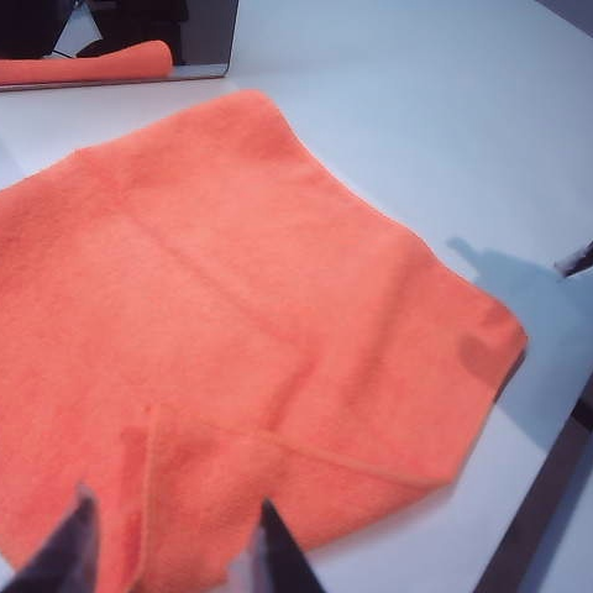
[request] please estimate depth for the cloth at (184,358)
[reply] 0.265 m
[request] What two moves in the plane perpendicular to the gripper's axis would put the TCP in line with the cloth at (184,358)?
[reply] left 0.014 m; down 0.075 m
